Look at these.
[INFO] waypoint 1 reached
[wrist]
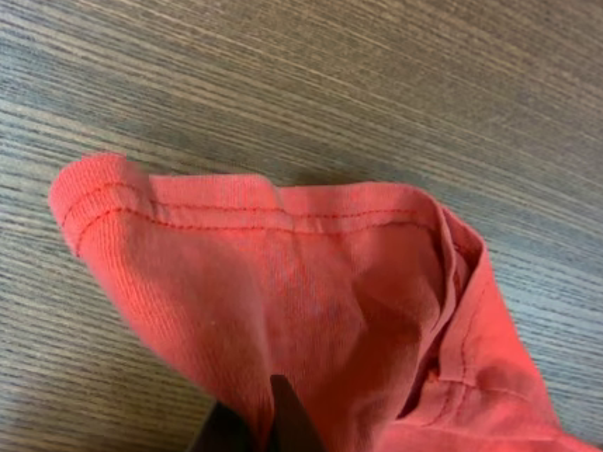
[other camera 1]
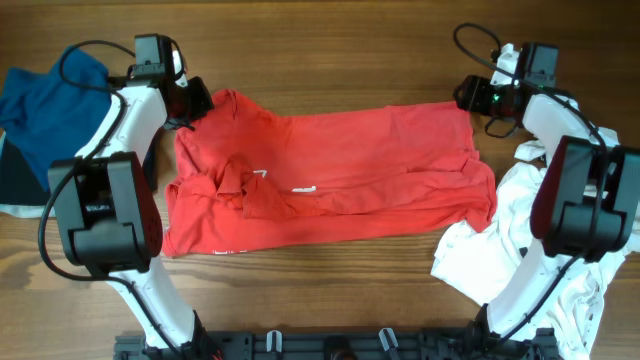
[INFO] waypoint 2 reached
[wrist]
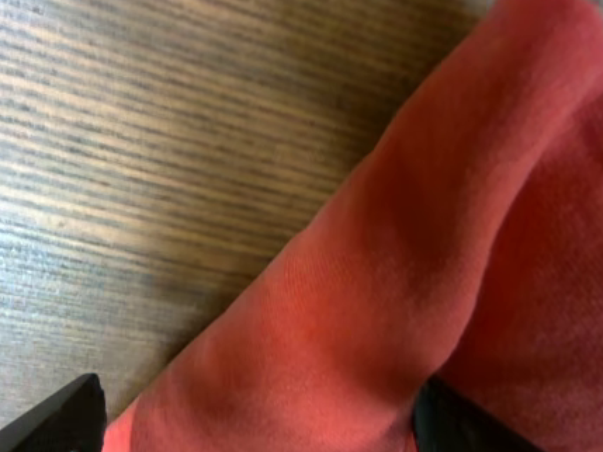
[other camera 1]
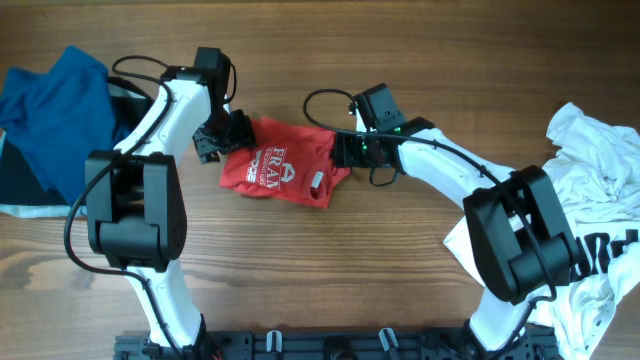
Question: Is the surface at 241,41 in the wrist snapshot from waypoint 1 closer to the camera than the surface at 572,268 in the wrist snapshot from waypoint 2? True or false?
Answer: false

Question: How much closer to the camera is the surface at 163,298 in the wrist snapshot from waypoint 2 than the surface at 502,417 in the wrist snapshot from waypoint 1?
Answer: 4.9 cm

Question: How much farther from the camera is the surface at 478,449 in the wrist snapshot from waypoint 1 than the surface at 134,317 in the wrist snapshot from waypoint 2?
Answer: 5.6 cm

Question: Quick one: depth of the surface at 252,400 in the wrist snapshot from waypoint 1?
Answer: 8.0 cm

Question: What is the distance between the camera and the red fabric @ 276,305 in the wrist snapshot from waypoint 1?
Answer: 13.5 cm

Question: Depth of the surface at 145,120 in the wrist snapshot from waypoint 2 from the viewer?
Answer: 9.3 cm

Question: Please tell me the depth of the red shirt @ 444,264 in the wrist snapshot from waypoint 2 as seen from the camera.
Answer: 8.4 cm

